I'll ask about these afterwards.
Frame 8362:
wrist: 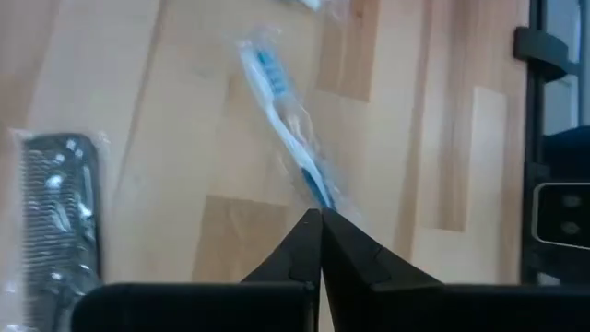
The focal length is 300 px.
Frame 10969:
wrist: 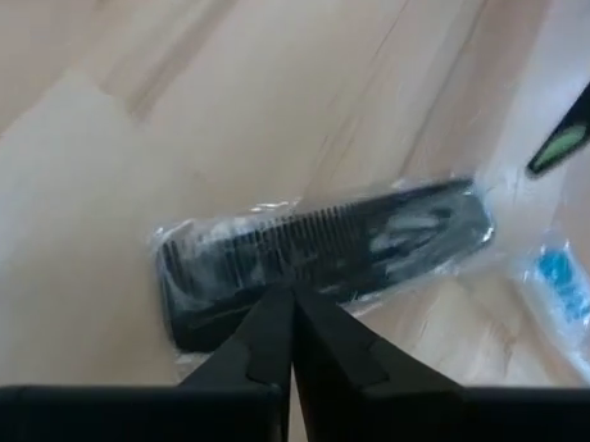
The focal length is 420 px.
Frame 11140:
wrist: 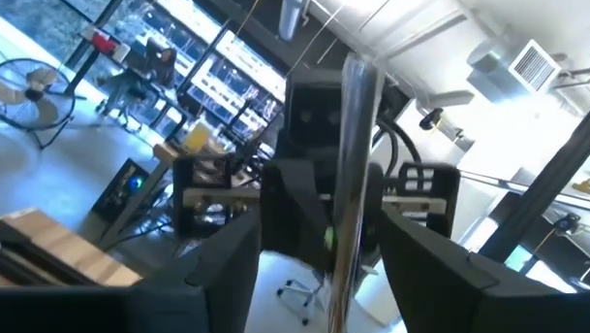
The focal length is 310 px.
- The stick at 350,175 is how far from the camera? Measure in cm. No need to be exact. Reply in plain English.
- From the lens, the stick at 350,175 is about 10 cm away.
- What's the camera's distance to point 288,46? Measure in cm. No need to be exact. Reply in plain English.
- The image puts point 288,46 at a depth of 434 cm.
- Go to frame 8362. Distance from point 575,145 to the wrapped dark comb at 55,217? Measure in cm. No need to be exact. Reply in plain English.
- The estimated distance from point 575,145 to the wrapped dark comb at 55,217 is 36 cm.
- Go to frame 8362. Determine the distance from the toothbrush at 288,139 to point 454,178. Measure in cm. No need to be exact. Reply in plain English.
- The 3D distance between the toothbrush at 288,139 and point 454,178 comes to 13 cm.
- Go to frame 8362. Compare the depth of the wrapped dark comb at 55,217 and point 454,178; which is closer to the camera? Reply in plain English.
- Weighing the wrapped dark comb at 55,217 against point 454,178 for camera distance, the nearer is the wrapped dark comb at 55,217.
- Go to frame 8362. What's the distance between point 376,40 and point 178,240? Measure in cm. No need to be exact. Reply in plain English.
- The straight-line distance between point 376,40 and point 178,240 is 18 cm.
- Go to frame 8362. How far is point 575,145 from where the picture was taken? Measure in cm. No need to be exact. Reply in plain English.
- The camera sees point 575,145 at a depth of 24 cm.
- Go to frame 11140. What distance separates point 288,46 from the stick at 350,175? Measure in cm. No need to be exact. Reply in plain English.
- The straight-line distance between point 288,46 and the stick at 350,175 is 456 cm.
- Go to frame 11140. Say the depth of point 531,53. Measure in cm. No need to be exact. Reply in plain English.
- Relative to the camera, point 531,53 sits at a depth of 245 cm.
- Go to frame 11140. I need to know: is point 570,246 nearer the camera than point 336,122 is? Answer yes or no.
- No.
